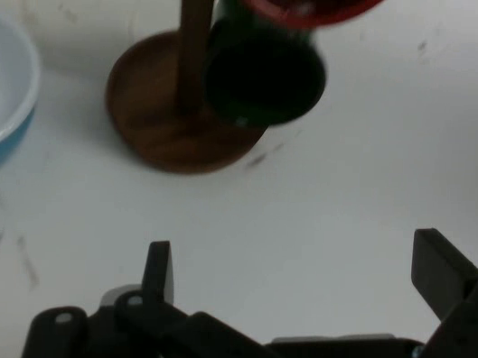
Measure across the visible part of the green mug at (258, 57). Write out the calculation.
Actual size: about 8.1 cm
Edge pixels: (208, 48), (325, 71)
Size in pixels = sqrt((325 - 208)^2 + (71 - 48)^2) = 119 px
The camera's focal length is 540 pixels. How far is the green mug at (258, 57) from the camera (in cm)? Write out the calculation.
Distance = focal length * actual size / size in pixels = 540 * 8.1 / 119 = 36.8 cm
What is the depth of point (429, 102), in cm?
51.6
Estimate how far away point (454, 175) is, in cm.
48.2
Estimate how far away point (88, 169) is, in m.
0.445
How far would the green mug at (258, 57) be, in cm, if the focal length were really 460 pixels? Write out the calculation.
Distance = focal length * actual size / size in pixels = 460 * 8.1 / 119 = 31.3 cm
